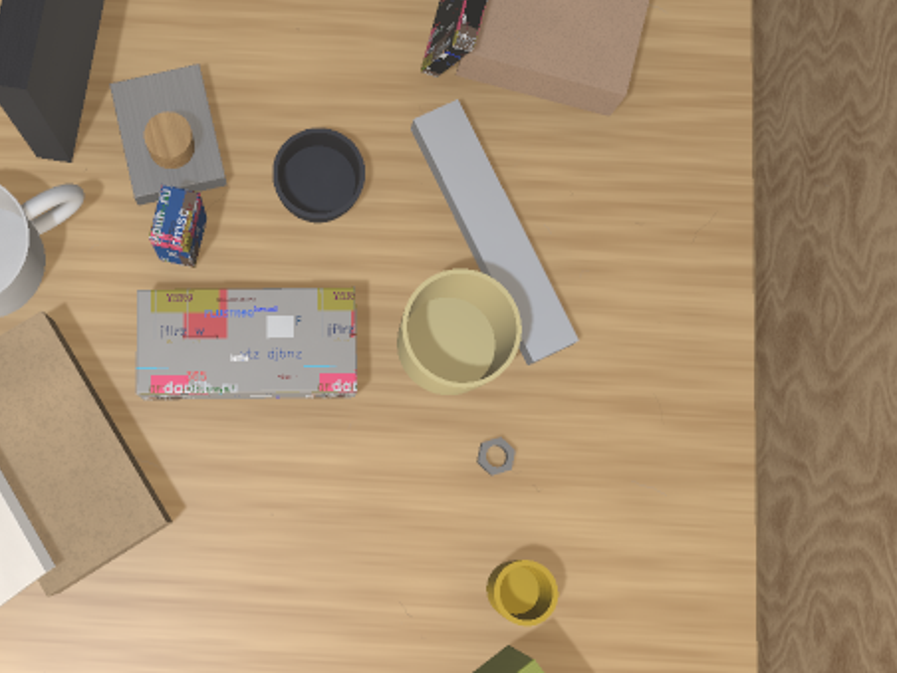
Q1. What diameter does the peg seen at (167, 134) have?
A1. 27 millimetres

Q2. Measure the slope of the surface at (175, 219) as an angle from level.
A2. 0 degrees

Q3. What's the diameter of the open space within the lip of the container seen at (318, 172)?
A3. 48 millimetres

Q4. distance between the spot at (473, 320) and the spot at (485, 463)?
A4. 83 millimetres

